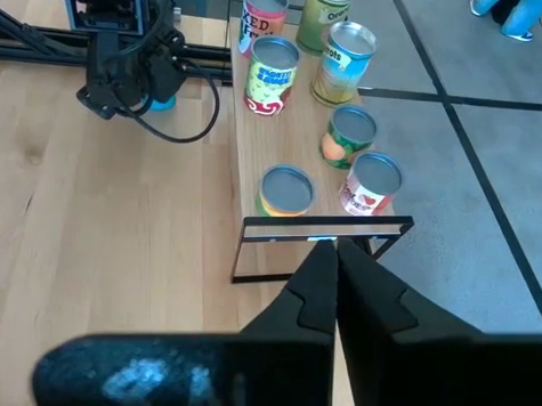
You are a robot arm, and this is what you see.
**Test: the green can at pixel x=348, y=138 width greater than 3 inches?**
no

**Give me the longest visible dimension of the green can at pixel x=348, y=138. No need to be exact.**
3 inches

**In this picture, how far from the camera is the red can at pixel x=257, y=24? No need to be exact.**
21 inches

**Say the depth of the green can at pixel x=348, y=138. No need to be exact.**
18 inches

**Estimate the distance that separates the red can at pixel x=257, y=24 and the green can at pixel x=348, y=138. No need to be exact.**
9 inches

